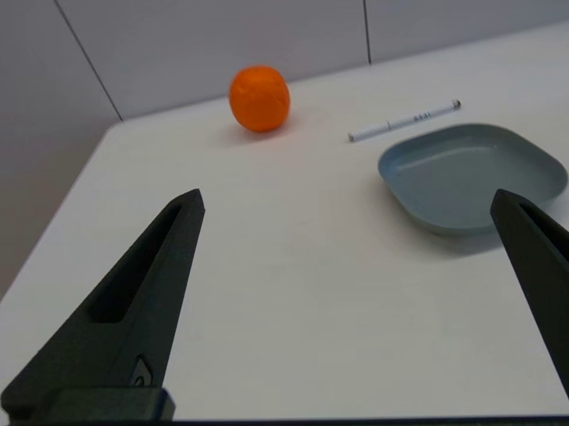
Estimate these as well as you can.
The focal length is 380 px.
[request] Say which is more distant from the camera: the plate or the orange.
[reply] The orange
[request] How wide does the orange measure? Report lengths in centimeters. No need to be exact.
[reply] 7 centimetres
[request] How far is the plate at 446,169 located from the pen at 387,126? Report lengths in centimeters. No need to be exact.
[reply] 11 centimetres
